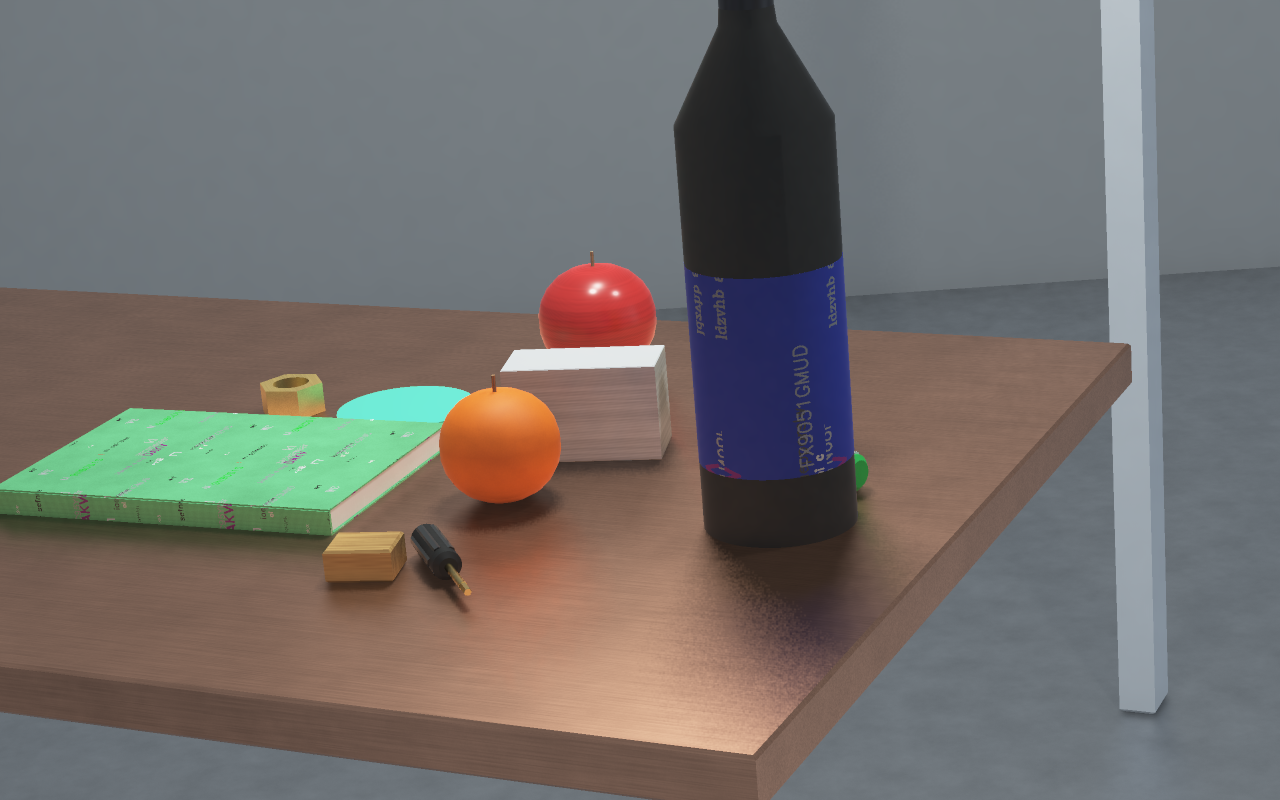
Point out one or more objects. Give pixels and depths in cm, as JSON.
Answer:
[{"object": "nut", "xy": [293, 395], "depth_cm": 175.8}, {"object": "screwdriver", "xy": [438, 554], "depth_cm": 145.1}]

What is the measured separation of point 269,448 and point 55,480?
13.3 cm

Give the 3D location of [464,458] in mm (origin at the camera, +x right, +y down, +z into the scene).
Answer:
(-102, 34, 1542)

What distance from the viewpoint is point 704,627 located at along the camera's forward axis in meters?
1.36

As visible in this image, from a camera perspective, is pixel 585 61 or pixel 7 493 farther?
pixel 585 61

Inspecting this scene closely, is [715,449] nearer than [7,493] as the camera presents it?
Yes

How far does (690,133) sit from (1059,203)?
3.27 metres

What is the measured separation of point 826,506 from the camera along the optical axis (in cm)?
146.6

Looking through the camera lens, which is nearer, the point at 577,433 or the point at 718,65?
the point at 718,65

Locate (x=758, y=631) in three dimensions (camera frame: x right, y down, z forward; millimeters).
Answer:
(61, 119, 1354)

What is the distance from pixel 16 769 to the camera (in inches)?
119.21

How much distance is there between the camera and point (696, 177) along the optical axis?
1.42 m

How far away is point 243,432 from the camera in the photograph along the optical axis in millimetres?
1694

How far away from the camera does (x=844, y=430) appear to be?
146.8 centimetres

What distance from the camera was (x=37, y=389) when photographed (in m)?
1.88

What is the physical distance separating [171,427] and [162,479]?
0.348 ft

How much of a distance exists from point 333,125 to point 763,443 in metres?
3.25

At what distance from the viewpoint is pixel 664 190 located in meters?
4.62
